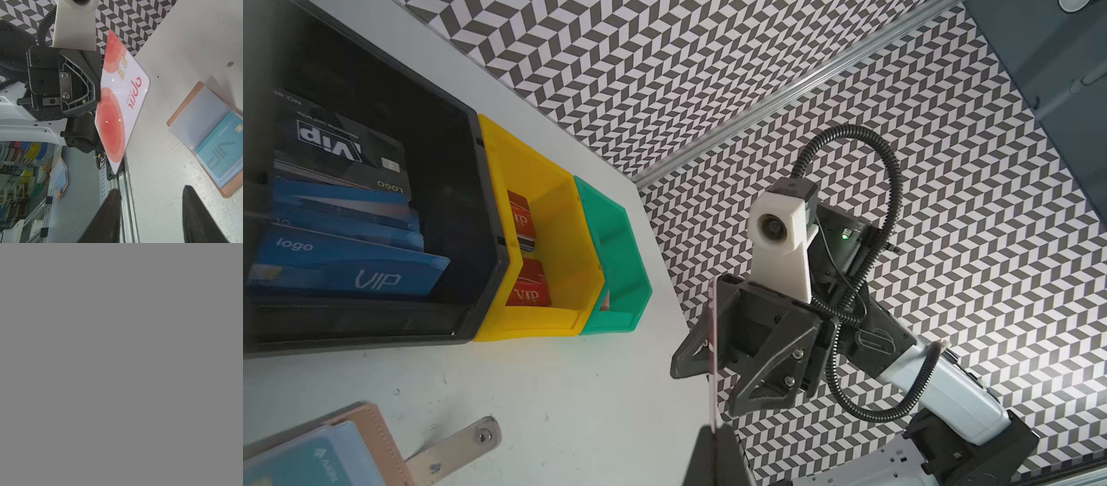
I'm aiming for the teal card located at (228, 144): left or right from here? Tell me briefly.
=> Pretty sure it's right.
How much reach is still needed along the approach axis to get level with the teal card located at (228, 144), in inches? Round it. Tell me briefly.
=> 5 in forward.
